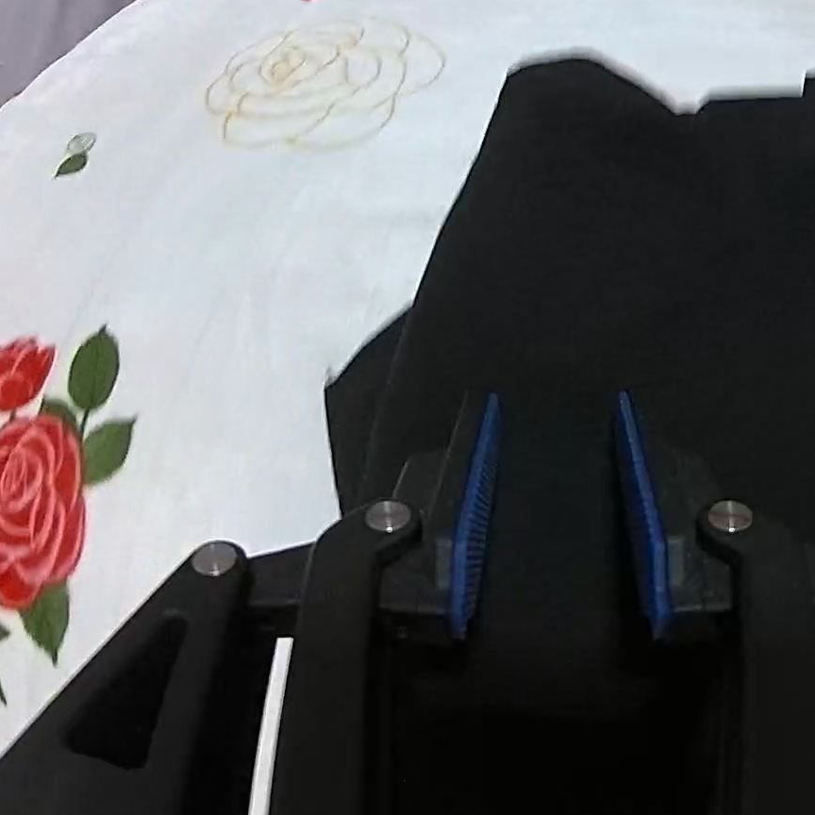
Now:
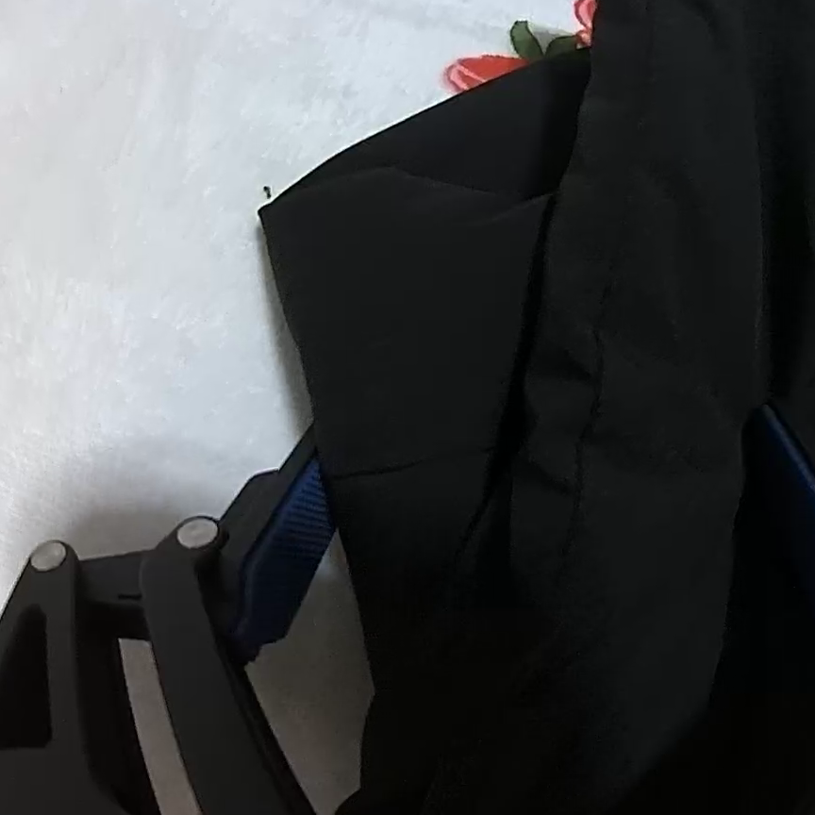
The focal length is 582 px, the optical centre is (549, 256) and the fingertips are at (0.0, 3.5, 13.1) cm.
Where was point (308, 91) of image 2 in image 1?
[349, 300]
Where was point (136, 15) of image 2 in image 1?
[222, 268]
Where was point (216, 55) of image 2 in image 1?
[283, 287]
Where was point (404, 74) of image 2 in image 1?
[414, 270]
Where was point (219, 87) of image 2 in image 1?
[288, 310]
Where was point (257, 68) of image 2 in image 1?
[312, 290]
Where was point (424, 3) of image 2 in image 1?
[427, 208]
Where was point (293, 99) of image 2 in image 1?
[339, 308]
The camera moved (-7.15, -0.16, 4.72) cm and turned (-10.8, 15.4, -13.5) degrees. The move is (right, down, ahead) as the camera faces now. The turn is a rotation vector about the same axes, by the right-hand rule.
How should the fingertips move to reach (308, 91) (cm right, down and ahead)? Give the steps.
Same point in image 1: (349, 300)
Lens distortion: significant, but it mostly cancels in the depth
Corrected for the turn = (349, 300) rotated by (10.8, -15.4, 13.5) degrees = (156, 112)
Shift in x = 156 - 308 = -152 px
Pixels from centre = 156 - 549 = -393 px
Depth = (focal length · move right - pixels from centre · move ahead) / shift = (582 · (-7.15) - (-393) · 4.72) / (-152) = (-4161.3 - (-1854.96)) / (-152) = -2306.34 / (-152) = 15.2 cm
Right of the camera ≈ -6.9 cm
Down from the camera ≈ -4.7 cm
Offset = (right, down, depth) - fingertips = (-6.9, -4.7, 15.2) - (0.0, 3.5, 13.1) = (-6.9, -8.2, 2.1) cm
Between the fingers? no
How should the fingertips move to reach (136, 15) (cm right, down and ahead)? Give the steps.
Same point in image 1: (222, 268)
Lens distortion: too large to triangulate
Depth by eye ≈ 14.8 cm
Right of the camera ≈ -14.0 cm
Down from the camera ≈ -8.2 cm
Offset = (right, down, depth) - fingertips = (-14.0, -8.2, 14.8) - (0.0, 3.5, 13.1) = (-14.0, -11.7, 1.7) cm
Between the fingers? no
